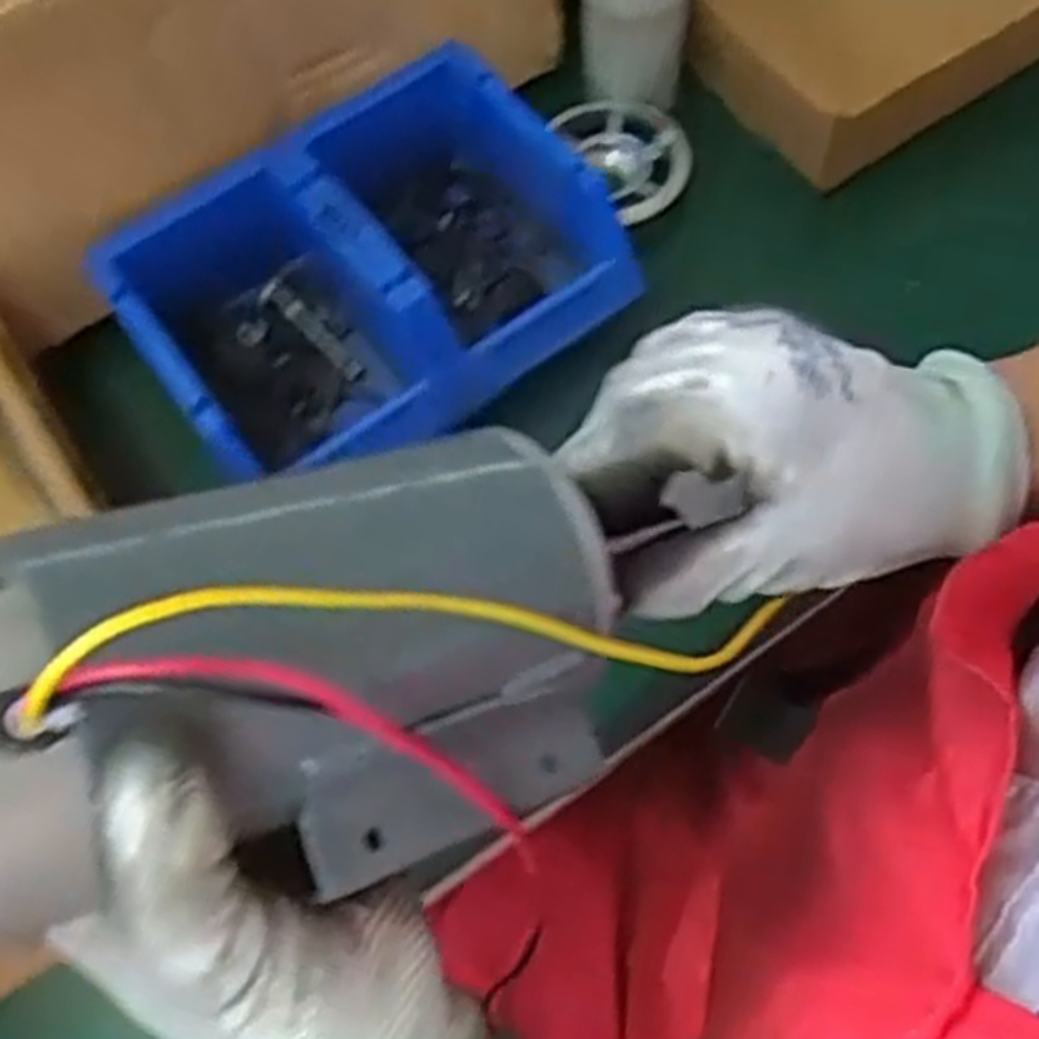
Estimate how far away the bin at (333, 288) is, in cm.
58.7
